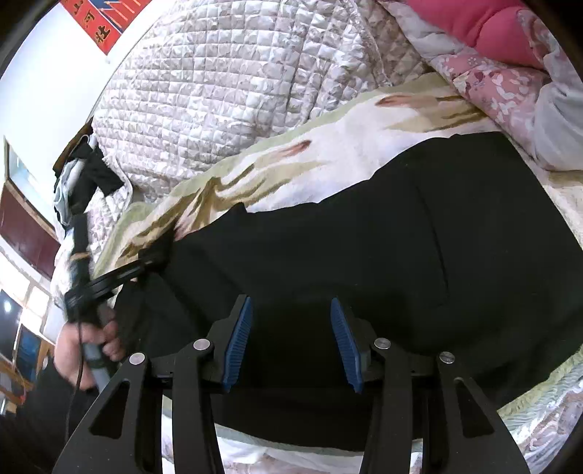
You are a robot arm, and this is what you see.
measured depth of point (x=346, y=119): 0.31m.
more distant of point (x=342, y=394) / point (x=193, y=113): Point (x=193, y=113).
direct distance point (x=193, y=113)–point (x=346, y=166): 0.42m.
farther item, point (x=282, y=82) vs point (x=448, y=382): Point (x=282, y=82).
distance from camera to point (x=346, y=166): 0.24m.
point (x=320, y=399) camera range: 0.11m.
